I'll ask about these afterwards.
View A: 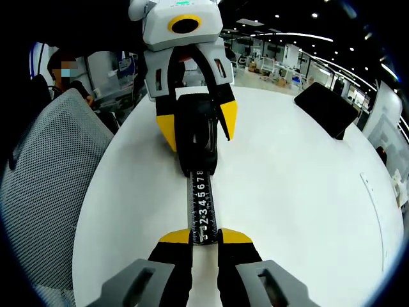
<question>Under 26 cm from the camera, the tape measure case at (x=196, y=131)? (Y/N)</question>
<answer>Y</answer>
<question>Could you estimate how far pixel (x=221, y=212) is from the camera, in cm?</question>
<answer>14.2 cm</answer>
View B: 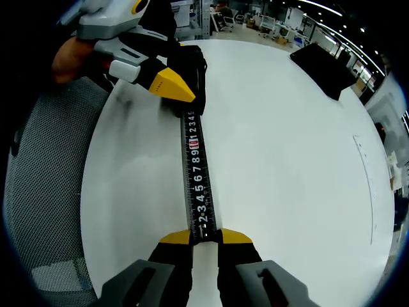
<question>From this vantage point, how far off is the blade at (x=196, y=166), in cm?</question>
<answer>13.2 cm</answer>
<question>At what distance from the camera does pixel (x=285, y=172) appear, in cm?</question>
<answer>14.9 cm</answer>
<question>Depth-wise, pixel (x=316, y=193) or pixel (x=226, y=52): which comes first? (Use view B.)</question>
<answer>pixel (x=316, y=193)</answer>
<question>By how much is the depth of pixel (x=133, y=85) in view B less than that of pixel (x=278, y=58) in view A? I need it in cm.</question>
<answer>303.6 cm</answer>
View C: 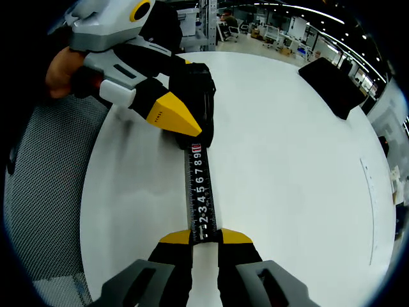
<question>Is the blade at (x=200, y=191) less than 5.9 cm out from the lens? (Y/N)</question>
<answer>N</answer>
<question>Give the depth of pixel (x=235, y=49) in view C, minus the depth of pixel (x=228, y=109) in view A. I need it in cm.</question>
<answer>189.7 cm</answer>
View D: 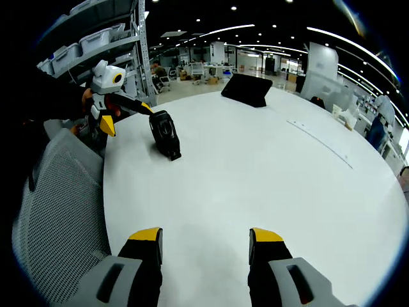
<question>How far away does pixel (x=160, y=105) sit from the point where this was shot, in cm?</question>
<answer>57.9 cm</answer>
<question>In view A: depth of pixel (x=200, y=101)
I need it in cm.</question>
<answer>14.0 cm</answer>
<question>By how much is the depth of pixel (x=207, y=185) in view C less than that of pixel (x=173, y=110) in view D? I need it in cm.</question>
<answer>36.4 cm</answer>
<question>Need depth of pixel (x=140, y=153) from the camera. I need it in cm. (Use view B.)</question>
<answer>16.3 cm</answer>
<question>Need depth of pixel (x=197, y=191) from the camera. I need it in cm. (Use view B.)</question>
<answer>12.1 cm</answer>
